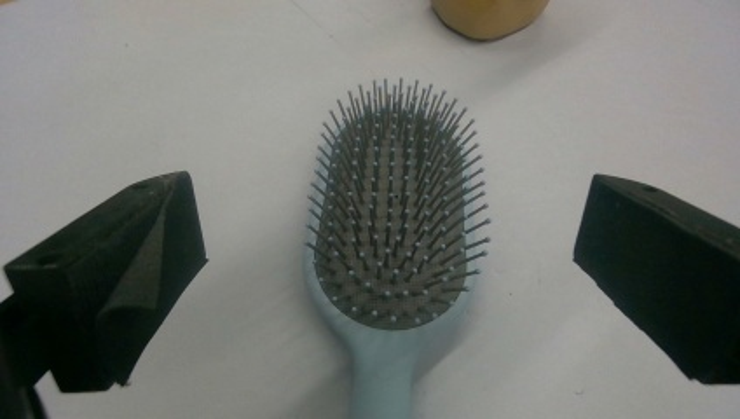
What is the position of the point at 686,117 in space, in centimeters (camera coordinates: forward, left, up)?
(22.0, -18.6, 5.5)

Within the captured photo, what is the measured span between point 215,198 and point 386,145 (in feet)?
0.289

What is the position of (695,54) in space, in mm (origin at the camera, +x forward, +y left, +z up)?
(247, -214, 104)

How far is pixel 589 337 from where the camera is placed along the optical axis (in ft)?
0.519

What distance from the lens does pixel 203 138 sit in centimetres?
20.2

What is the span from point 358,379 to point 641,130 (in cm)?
20.8

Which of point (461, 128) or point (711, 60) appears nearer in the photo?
point (461, 128)

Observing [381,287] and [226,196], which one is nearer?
[381,287]

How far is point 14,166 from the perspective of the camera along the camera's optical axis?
0.624 feet

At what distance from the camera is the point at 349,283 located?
14.1 cm

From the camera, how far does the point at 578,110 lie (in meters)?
0.220

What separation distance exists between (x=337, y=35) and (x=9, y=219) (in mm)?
202

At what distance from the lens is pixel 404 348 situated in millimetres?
136

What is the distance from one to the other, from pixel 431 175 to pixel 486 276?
0.053 metres

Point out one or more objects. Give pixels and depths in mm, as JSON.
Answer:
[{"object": "hairbrush", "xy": [397, 217], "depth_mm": 150}]

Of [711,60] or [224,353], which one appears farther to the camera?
[711,60]

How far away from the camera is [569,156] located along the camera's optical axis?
0.668ft

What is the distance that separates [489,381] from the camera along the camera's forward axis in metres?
0.149
